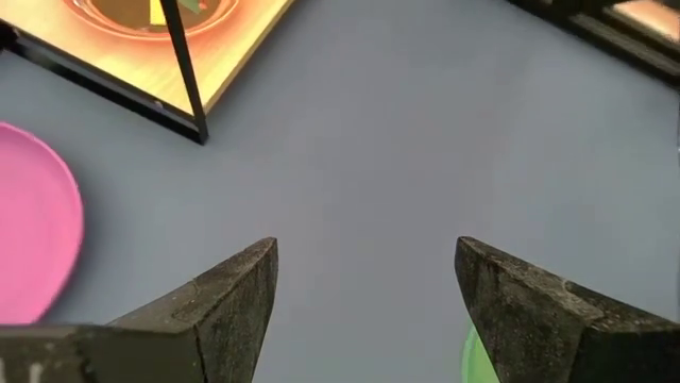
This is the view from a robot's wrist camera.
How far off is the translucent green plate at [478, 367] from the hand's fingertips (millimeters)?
258

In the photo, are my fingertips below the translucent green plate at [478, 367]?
no

